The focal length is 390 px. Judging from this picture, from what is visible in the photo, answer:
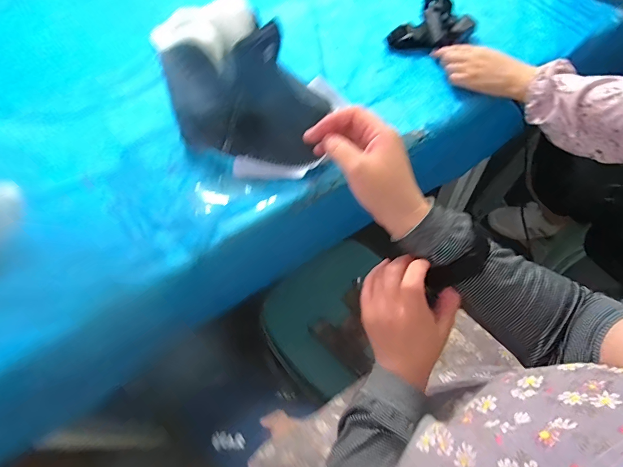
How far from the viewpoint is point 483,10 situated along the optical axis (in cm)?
73.6

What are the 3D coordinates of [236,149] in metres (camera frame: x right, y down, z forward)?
(-0.104, -0.118, 0.556)

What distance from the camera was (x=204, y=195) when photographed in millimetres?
547

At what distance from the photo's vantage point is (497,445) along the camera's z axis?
25.7 cm

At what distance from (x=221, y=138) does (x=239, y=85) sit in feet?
0.256

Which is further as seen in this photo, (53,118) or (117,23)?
(117,23)

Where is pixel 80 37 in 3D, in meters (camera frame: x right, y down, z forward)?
(-0.420, -0.361, 0.751)

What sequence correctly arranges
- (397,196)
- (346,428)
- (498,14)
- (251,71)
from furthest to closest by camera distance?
1. (498,14)
2. (251,71)
3. (346,428)
4. (397,196)

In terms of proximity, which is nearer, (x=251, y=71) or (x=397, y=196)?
(x=397, y=196)

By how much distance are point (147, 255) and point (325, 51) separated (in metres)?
0.450

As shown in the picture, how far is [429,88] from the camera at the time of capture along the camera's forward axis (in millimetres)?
626

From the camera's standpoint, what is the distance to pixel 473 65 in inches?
22.58

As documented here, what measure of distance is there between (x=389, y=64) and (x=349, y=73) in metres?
0.075

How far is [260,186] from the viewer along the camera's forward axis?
54.4 centimetres

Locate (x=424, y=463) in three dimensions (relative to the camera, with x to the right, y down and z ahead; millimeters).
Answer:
(86, 174, 292)

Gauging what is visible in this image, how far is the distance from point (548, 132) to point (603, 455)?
478mm

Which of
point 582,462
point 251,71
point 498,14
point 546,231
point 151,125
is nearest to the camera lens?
point 582,462

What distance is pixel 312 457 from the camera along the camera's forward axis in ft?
1.788

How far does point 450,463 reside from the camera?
28.0 centimetres

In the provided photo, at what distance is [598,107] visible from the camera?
49.3 centimetres

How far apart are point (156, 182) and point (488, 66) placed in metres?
0.517

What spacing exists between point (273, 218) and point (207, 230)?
0.088m
